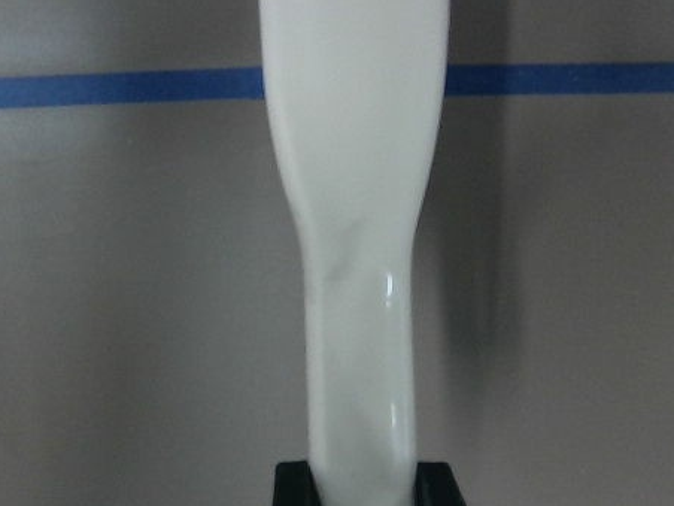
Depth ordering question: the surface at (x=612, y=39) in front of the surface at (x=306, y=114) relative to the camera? no
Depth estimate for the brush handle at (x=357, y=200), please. That's 14.5 centimetres.
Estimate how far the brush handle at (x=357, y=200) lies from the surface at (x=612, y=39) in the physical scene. The distance is about 13.2 centimetres.
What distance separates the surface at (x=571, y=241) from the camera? It's roughly 25.0 centimetres from the lens.
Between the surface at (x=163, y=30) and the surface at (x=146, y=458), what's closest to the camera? The surface at (x=163, y=30) is nearer.
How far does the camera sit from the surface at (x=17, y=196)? Roughly 23.5 centimetres from the viewpoint.
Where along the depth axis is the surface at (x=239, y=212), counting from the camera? It's 24.1 centimetres away.
